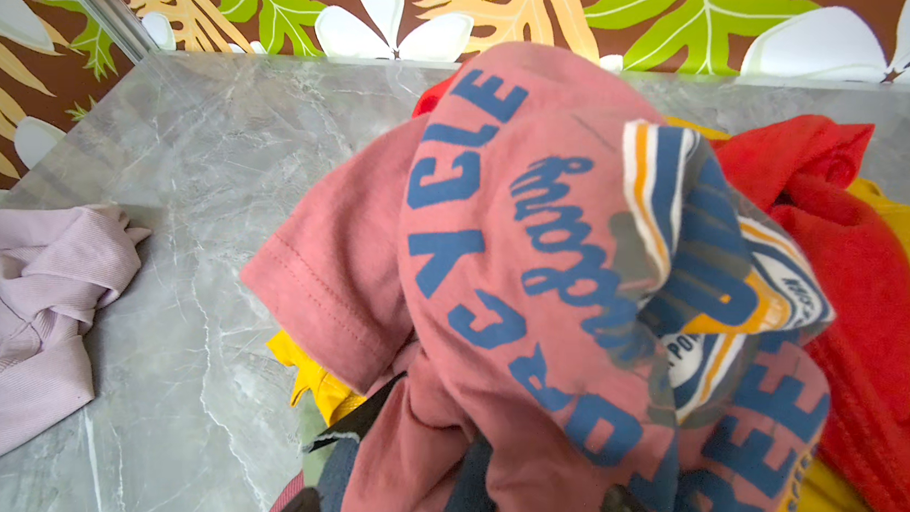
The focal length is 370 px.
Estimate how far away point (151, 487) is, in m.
0.267
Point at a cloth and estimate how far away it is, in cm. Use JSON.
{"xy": [531, 217], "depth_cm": 9.3}
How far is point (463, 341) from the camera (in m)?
0.120
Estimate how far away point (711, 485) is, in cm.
11.6
